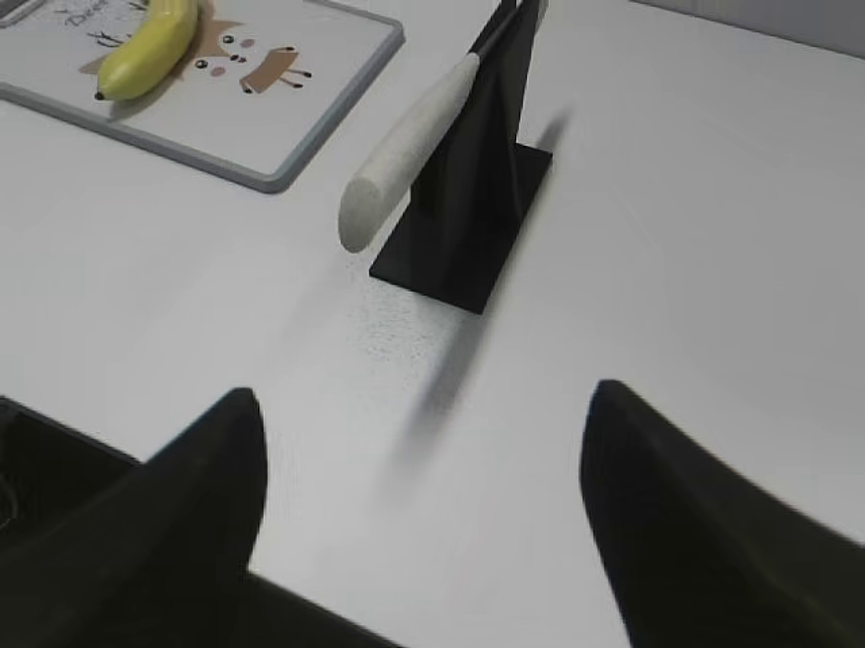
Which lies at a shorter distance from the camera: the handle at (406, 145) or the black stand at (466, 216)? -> It's the handle.
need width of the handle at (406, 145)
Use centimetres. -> roughly 2 centimetres
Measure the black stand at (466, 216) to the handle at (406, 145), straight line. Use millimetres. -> That's roughly 131 millimetres.
